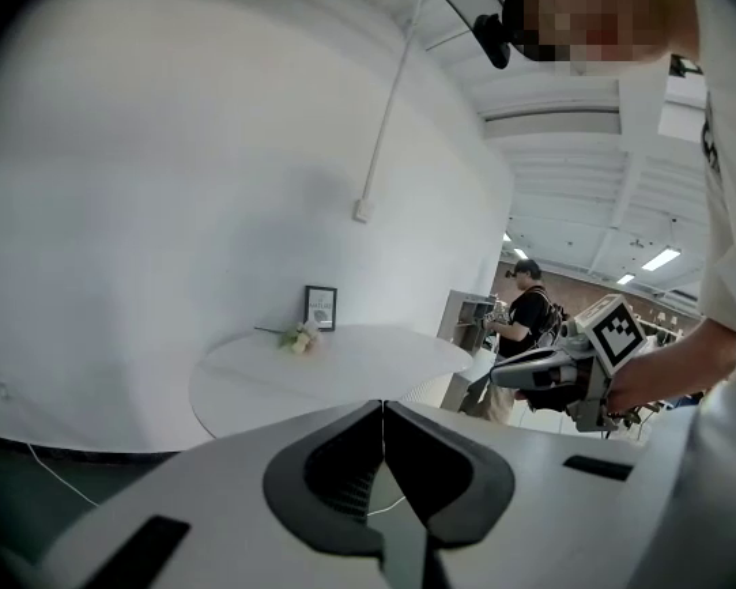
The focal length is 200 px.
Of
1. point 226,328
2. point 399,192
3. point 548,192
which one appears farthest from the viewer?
point 548,192

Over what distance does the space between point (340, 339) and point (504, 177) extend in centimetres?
235.2

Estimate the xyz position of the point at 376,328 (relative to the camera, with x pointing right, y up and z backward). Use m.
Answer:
(0.045, -0.193, -1.146)

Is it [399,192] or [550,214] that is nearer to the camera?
[399,192]

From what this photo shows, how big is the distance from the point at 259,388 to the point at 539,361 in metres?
0.589

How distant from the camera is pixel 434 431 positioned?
0.231 ft

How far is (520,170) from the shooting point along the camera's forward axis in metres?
1.833

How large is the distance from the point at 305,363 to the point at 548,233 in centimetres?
488.1

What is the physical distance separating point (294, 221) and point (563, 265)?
6.937 metres

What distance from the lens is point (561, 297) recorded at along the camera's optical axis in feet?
15.036

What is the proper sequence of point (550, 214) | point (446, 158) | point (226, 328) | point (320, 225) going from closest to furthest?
1. point (226, 328)
2. point (320, 225)
3. point (446, 158)
4. point (550, 214)

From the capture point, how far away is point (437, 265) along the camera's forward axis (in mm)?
1429

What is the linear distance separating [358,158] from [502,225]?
6.535 feet

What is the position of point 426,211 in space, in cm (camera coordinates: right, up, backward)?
(36.0, 52.7, -120.7)

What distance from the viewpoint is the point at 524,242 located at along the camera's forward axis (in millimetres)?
4311

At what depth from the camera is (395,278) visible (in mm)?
1204

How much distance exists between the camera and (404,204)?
42.99 inches

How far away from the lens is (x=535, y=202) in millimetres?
2343

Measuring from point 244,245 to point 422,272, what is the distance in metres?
1.046

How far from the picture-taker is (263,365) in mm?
579

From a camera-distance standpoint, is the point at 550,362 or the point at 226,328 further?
the point at 226,328

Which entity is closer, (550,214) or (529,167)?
(529,167)

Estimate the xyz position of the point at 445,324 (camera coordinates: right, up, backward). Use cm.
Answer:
(65.8, -25.5, -165.3)
